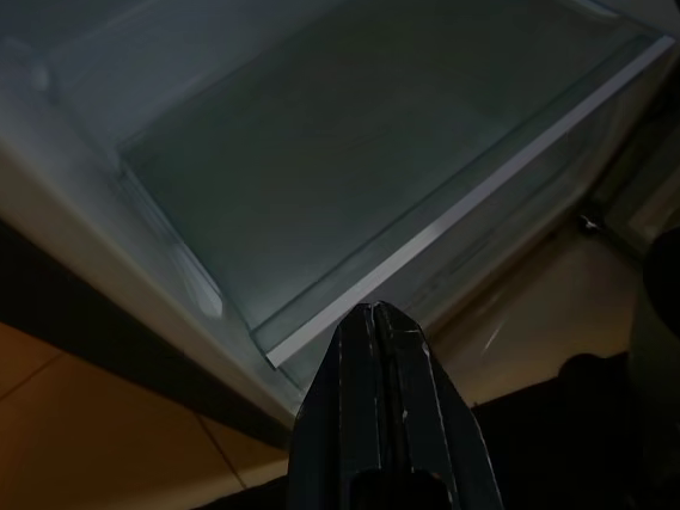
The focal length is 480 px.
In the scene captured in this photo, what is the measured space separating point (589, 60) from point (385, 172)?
0.206 metres

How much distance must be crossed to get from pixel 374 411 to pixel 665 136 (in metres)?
0.547

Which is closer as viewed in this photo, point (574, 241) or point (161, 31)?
point (161, 31)

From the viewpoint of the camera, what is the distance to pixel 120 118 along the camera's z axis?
1.324 ft

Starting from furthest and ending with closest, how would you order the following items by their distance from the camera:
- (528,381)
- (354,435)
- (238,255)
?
(528,381), (238,255), (354,435)

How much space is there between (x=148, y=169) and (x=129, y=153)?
27mm

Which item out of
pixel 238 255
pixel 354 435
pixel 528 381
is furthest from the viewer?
pixel 528 381

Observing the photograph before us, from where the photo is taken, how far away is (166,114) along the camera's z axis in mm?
421

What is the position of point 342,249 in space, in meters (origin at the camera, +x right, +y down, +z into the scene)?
(0.002, -0.004, 0.353)

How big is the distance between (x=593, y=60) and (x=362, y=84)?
19.7cm

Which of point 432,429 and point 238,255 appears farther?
point 238,255

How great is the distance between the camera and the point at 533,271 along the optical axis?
0.620m

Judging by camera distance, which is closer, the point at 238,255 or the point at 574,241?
the point at 238,255

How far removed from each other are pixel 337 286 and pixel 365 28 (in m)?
0.263

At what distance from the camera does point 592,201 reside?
2.041 ft

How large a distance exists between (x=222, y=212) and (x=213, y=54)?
15.3 centimetres

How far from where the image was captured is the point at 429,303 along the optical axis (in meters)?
0.532

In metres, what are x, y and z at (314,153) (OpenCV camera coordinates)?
(-0.021, -0.083, 0.393)

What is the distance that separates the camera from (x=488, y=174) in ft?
1.190

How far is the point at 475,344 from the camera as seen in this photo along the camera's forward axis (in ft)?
1.911

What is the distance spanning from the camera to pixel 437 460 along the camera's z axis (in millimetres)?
66

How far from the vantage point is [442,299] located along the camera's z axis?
0.539 meters

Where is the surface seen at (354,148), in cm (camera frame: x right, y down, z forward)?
(1.1, -8.6, 39.2)
